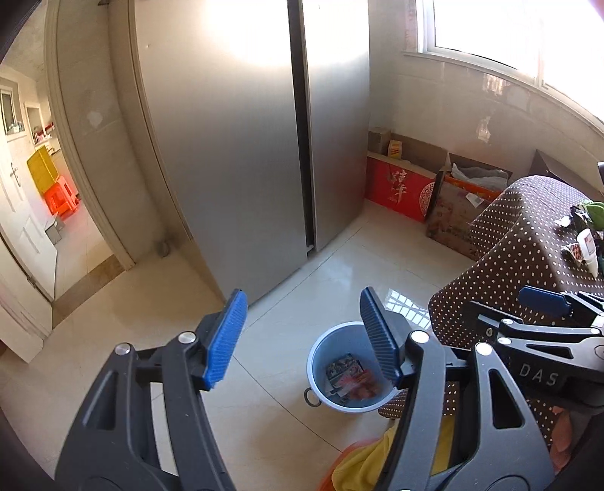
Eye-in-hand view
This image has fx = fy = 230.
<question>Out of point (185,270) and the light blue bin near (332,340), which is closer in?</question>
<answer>light blue bin near (332,340)</answer>
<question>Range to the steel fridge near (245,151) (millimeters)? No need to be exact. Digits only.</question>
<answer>581</answer>
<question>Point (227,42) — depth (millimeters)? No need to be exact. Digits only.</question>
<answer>376</answer>
